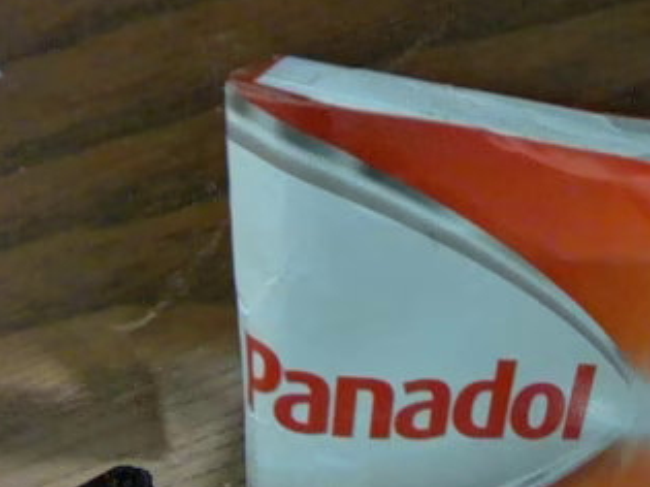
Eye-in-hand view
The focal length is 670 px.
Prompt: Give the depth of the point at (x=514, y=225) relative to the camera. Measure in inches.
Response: 2.5 inches

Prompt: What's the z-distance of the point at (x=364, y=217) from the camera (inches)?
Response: 2.5 inches

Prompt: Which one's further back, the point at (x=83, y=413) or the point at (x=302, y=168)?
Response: the point at (x=83, y=413)

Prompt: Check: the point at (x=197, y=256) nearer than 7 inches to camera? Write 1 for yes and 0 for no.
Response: 1

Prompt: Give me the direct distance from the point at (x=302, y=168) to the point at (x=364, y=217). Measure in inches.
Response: 0.3 inches

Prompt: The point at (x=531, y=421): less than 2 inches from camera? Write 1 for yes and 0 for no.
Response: 0

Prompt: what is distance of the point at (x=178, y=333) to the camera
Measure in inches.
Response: 4.3 inches

